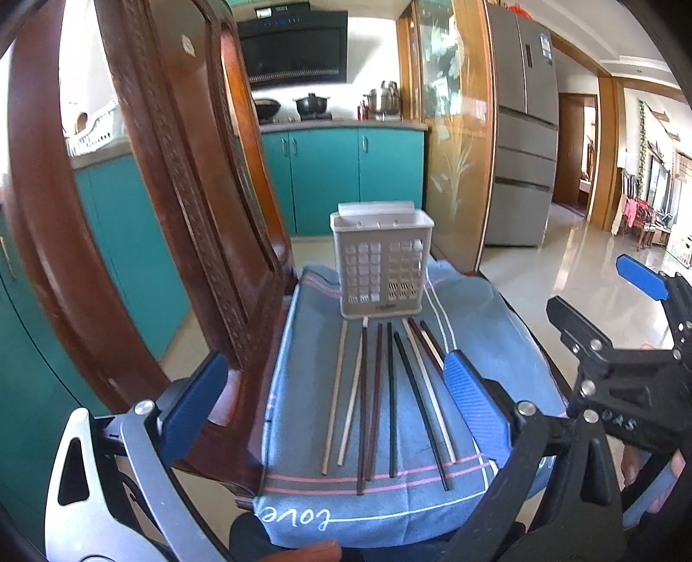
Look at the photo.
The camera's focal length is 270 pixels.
- Is the surface at (172, 205) farther from the camera than the blue towel at pixel (489, 311), or is it the other way around?
- the blue towel at pixel (489, 311)
- Depth of the surface at (289, 347) from the viewer in cm? No need to be exact.
- 35 cm
- Estimate depth: the slotted holder at pixel (381, 268). Answer in cm. No need to be exact.
- 38 cm
